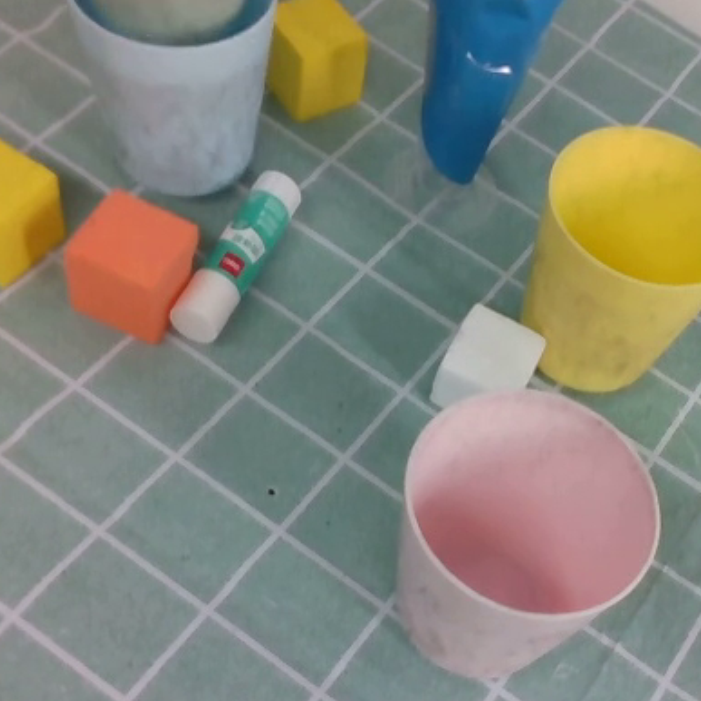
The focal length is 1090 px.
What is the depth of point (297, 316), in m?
0.461
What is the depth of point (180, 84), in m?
0.410
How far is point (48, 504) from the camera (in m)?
0.398
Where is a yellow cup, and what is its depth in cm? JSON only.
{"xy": [647, 223], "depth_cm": 45.6}
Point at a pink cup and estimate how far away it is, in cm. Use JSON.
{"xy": [531, 528], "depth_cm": 39.9}
